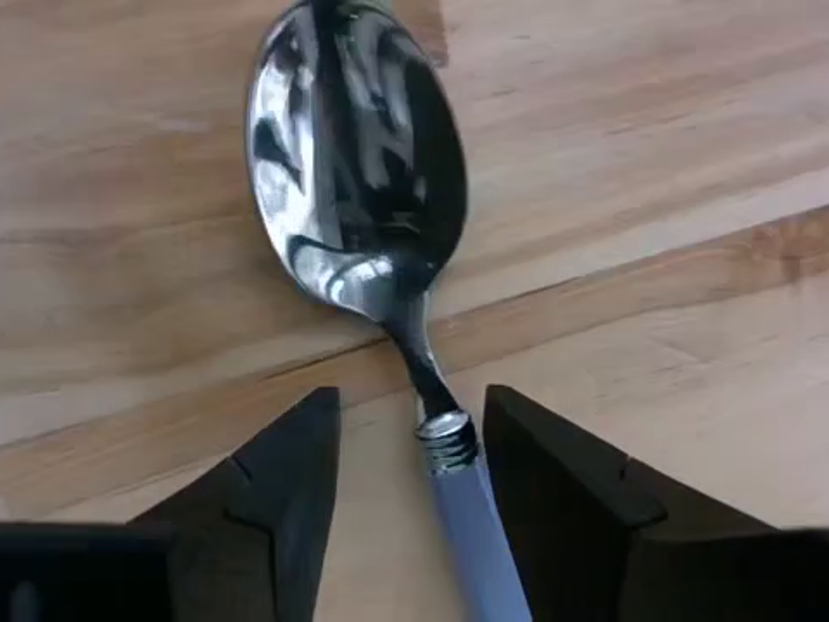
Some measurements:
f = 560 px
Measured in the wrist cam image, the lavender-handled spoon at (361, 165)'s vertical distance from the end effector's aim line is 5cm up.
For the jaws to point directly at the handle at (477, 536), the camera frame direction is down.
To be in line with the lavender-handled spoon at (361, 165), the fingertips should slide 1cm to the left.
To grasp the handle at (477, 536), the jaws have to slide right.
